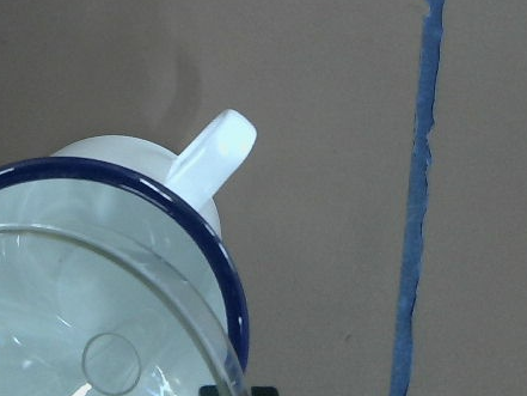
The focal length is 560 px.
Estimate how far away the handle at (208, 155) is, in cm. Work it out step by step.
True size ≈ 1.8 cm
Edge pixels: (192, 140), (230, 174)
Apparent size = √((230 − 192)² + (174 − 140)²) = 51 px
Distance = focal length × true size ÷ apparent size = 560 × 1.8 ÷ 51 = 19.8 cm
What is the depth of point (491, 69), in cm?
25.5
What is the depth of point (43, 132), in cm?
25.8
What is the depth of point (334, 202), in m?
0.26
